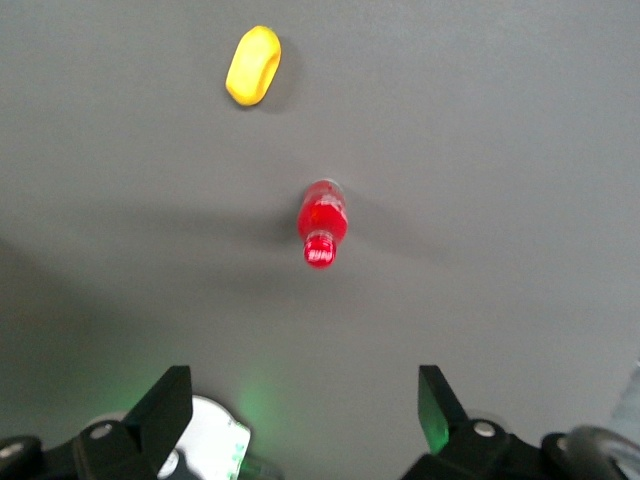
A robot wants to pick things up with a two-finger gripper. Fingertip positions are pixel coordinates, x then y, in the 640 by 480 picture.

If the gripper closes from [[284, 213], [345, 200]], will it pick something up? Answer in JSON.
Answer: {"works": false, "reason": "misses"}

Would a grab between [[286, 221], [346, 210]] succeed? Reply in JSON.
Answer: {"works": false, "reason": "slips"}

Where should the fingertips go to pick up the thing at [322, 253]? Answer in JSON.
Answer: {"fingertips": [[294, 241], [346, 242]]}

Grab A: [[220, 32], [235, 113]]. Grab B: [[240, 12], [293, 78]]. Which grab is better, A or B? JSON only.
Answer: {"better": "B", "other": "slips"}

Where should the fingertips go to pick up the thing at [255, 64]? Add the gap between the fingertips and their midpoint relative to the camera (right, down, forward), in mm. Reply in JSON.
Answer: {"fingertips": [[229, 54], [279, 80]], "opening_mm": 61, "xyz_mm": [-78, -192, 427]}

